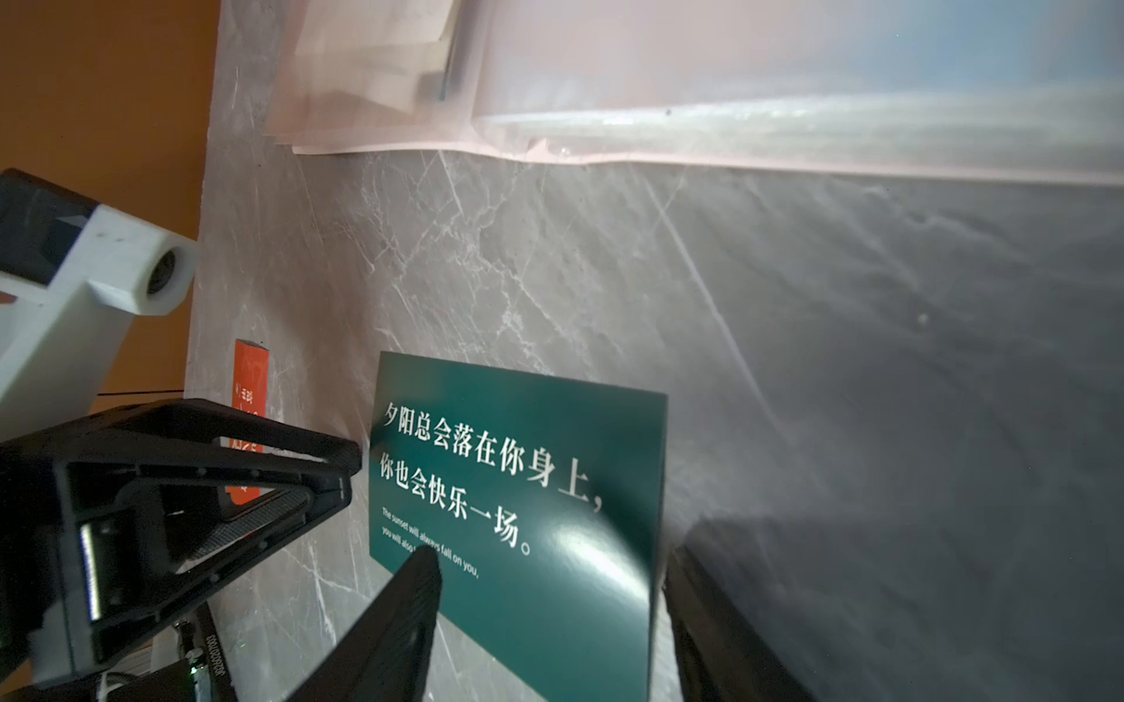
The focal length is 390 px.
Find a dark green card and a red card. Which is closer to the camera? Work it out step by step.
Dark green card: pixel (517, 464), depth ~ 13.3 cm
Red card: pixel (252, 357), depth ~ 31.3 cm
Compare the depths: 13.3 < 31.3
Closer: dark green card
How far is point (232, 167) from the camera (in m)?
0.379
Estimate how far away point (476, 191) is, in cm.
15.1
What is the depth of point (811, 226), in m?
0.083
